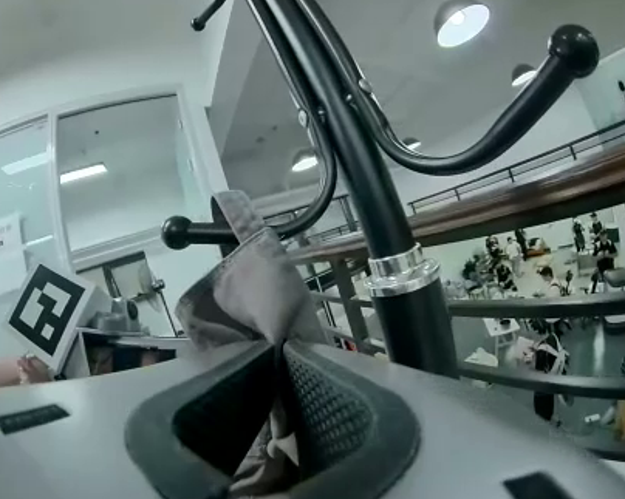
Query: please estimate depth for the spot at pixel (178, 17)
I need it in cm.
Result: 121.0 centimetres
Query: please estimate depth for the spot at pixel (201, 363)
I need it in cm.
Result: 7.7 centimetres
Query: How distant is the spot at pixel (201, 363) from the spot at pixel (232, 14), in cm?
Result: 136.1 centimetres
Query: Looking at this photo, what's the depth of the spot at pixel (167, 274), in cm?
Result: 358.7 centimetres
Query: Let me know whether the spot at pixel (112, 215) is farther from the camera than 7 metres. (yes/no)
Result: no
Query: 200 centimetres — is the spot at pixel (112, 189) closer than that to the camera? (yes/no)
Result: no
